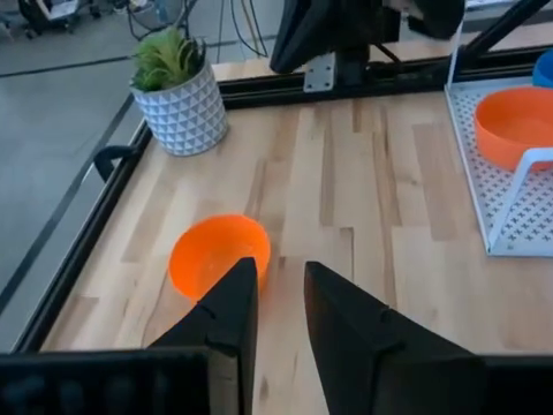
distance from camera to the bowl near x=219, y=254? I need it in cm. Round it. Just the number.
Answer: 47
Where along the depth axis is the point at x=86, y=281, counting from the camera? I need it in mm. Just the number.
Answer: 477
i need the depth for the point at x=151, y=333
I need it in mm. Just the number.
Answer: 414
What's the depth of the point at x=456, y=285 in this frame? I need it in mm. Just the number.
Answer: 398
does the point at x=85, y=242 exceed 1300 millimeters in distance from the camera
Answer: No.
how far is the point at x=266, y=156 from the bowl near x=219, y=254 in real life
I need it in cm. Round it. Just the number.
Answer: 19
